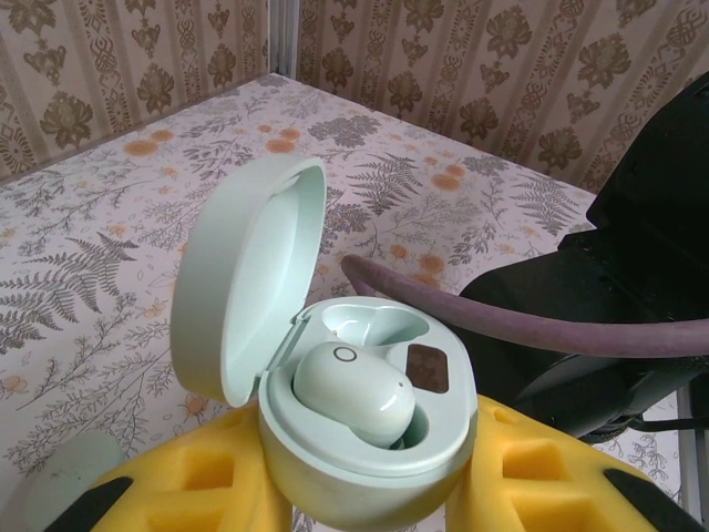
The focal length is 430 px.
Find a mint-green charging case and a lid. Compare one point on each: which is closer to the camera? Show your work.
Mint-green charging case: pixel (367, 448), depth ≈ 6.3 cm
Lid: pixel (248, 276), depth ≈ 8.9 cm
Compare the depths: 6.3 < 8.9
Closer to the camera: mint-green charging case
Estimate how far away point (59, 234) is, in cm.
42.9
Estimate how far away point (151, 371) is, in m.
0.338
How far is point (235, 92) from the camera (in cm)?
71.7
